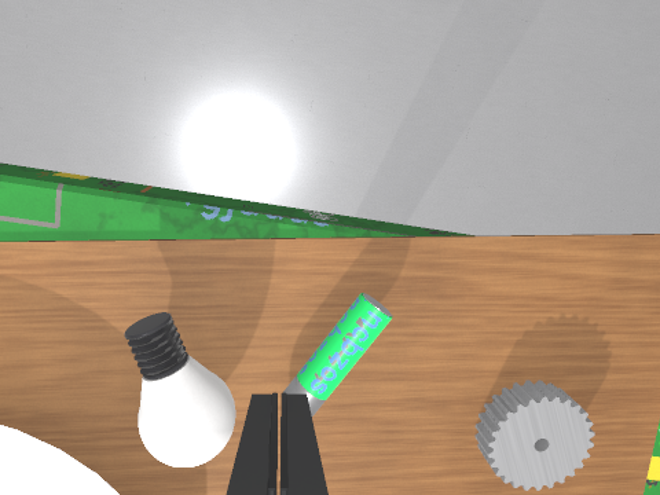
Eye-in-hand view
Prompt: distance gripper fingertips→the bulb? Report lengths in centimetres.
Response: 4 centimeters

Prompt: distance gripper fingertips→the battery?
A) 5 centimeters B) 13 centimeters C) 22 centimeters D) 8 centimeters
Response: A

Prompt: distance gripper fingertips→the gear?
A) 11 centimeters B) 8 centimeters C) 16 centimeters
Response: A

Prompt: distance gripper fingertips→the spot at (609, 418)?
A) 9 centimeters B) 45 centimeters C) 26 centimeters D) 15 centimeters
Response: D

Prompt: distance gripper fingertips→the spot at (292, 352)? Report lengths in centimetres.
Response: 5 centimeters

